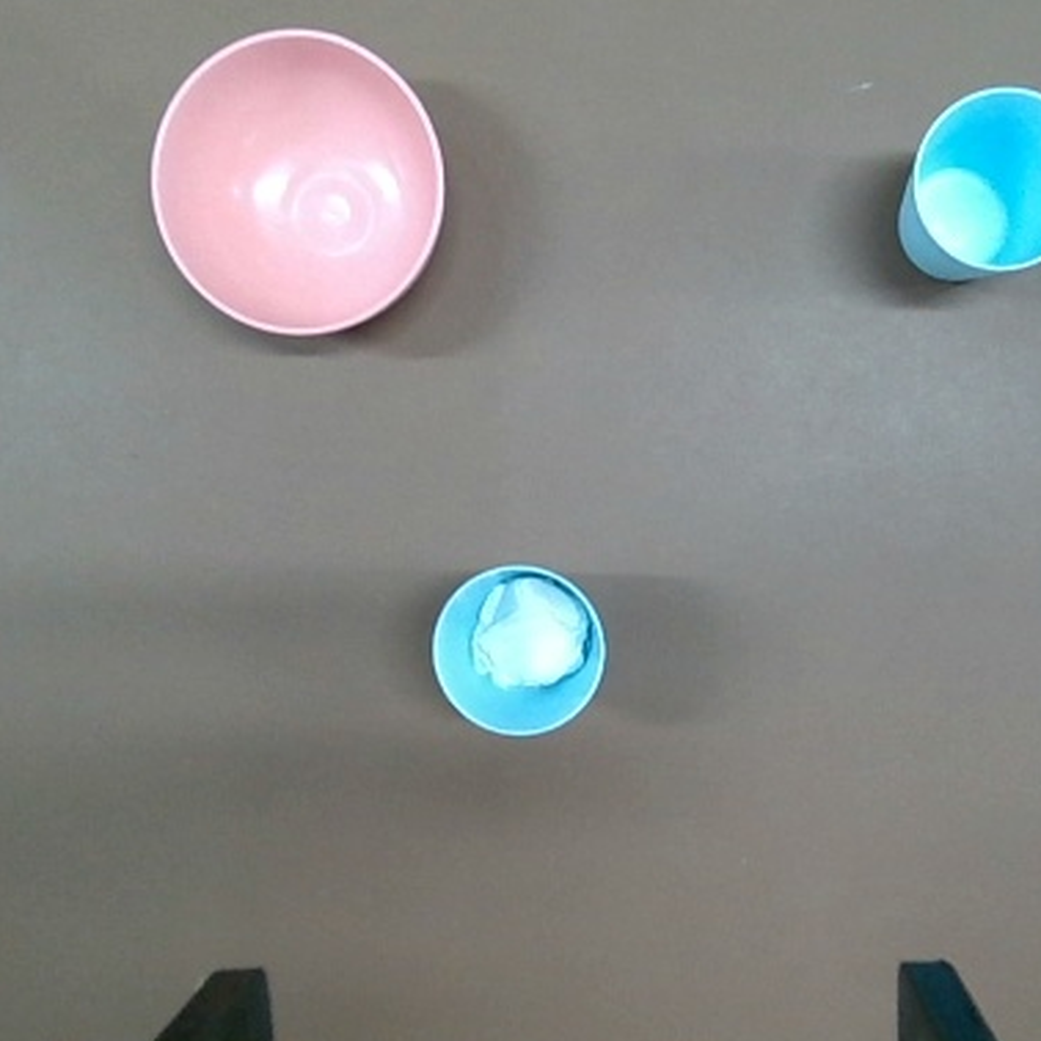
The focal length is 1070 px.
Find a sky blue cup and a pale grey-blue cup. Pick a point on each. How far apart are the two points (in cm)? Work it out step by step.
Sky blue cup: at (1001, 180), depth ≈ 50.7 cm
Pale grey-blue cup: at (516, 654), depth ≈ 53.6 cm
Offset across the image ≈ 32.8 cm
Depth offset = 53.6 − 50.7 = 2.9 cm
Distance = √(offset across the image² + depth offset²) = √(32.8² + 2.9²) = 32.9 cm
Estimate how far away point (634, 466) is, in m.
0.542
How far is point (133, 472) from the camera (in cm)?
54.6
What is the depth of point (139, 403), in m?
0.543
